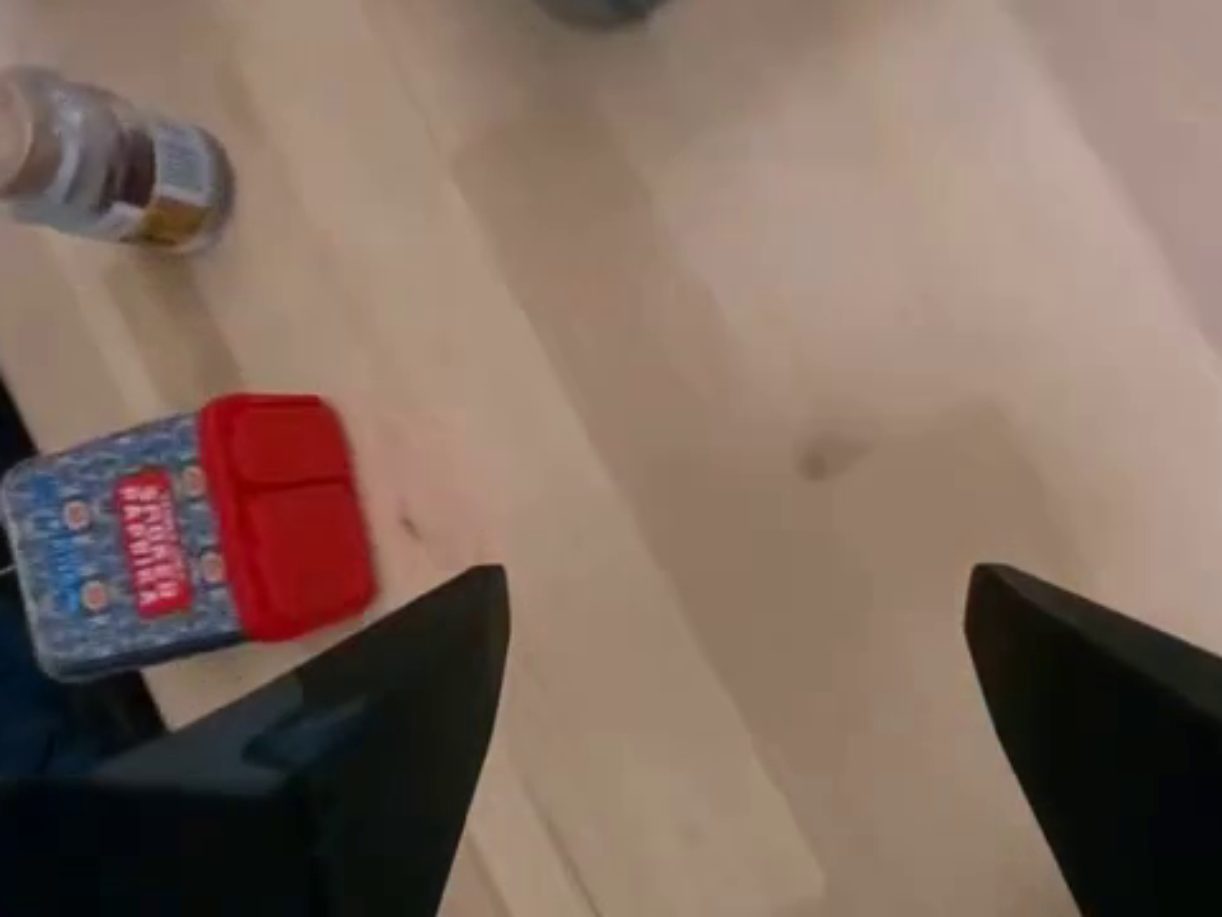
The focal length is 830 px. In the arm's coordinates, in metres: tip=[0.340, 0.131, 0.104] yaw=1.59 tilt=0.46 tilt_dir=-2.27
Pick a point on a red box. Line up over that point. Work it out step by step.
Red box: pixel (189, 531)
Going straight down, the gripper lands at: (865, 508)
Offset right in the image ≈ -0.166 m
Offset up in the image ≈ -0.006 m
Image right, in the arm's axes = (cos(yaw), sin(yaw)) = (cos(1.59), sin(1.59)) = (-0.019, 1.000)
Image up, in the arm's axes = (-sin(yaw), cos(yaw)) = (-1.000, -0.019)
Move = offset right · image right + offset up · image up = -0.166 · (-0.019, 1.000) + (-0.006) · (-1.000, -0.019) = (0.009, -0.166) m
Goal = tip + move = (0.340, 0.131) + (0.009, -0.166) = (0.349, -0.035) m
Length of the move = √(0.009² + (-0.166)²) = 0.166 m
Lined up already (within 0.02 m)? 0.166 ≥ 0.02, so no
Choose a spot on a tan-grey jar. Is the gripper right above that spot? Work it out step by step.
Tan-grey jar: pixel (90, 156)
Going straight down, the gripper lands at: (865, 508)
Offset right in the image ≈ -0.191 m
Offset up in the image ≈ 0.092 m
Image right, in the arm's axes = (cos(yaw), sin(yaw)) = (cos(1.59), sin(1.59)) = (-0.019, 1.000)
Image up, in the arm's axes = (-sin(yaw), cos(yaw)) = (-1.000, -0.019)
Move = offset right · image right + offset up · image up = -0.191 · (-0.019, 1.000) + 0.092 · (-1.000, -0.019) = (-0.088, -0.193) m
Goal = tip + move = (0.340, 0.131) + (-0.088, -0.193) = (0.252, -0.062) m
Length of the move = √((-0.088)² + (-0.193)²) = 0.212 m
Lined up (within 0.02 m)? 0.212 ≥ 0.02, so no
